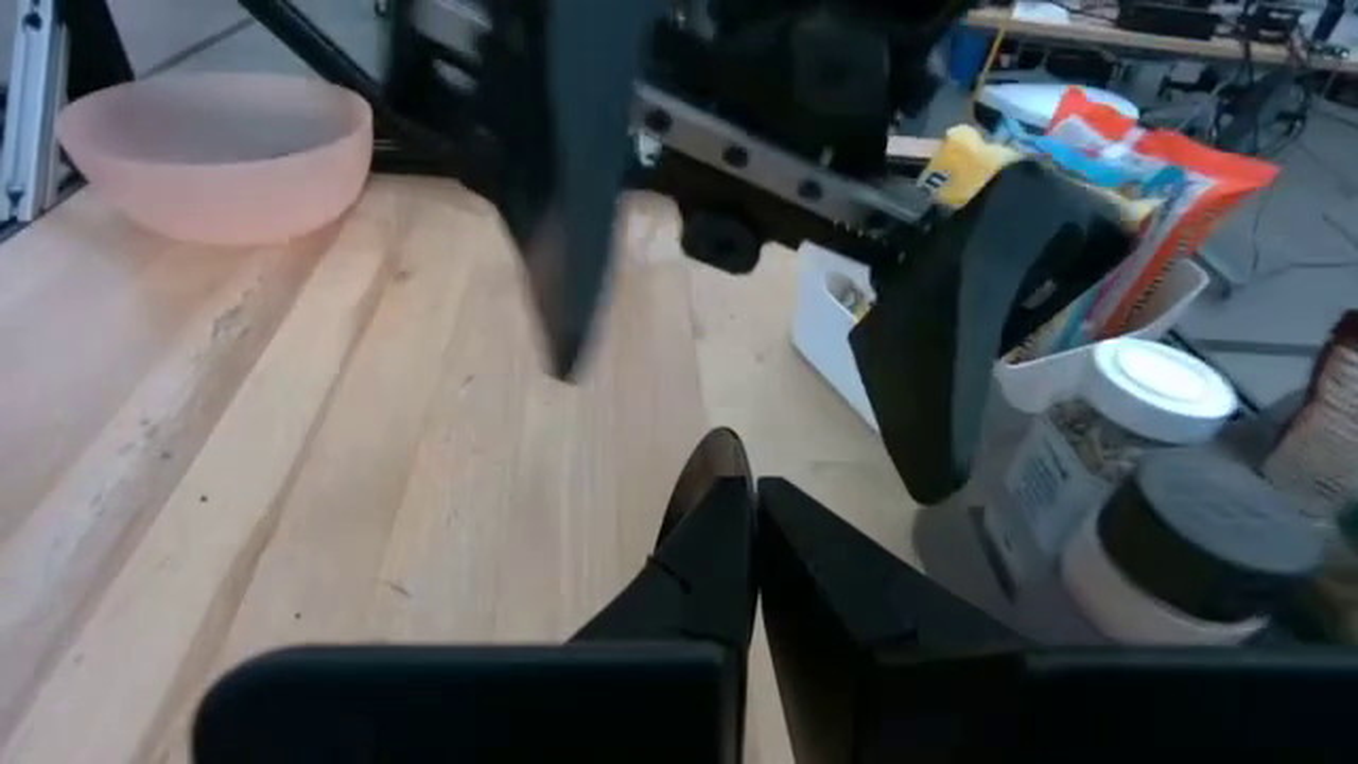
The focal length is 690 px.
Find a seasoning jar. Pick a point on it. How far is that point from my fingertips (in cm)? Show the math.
Where the fingertips would meet: pixel (751, 502), depth ≈ 10.9 cm
Seasoning jar: pixel (1153, 402), depth ≈ 22.3 cm
Forward = object depth - fingertip depth = 22.3 - 10.9 = 11.4 cm
Right of the fingertips ≈ 14.4 cm
Down from the fingertips ≈ -1.3 cm
Distance = √(forward² + right² + down²) = √(11.4² + 14.4² + (-1.3)²) = 18.4 cm
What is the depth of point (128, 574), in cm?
25.5
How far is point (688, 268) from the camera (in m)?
0.486
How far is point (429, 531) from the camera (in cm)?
28.7
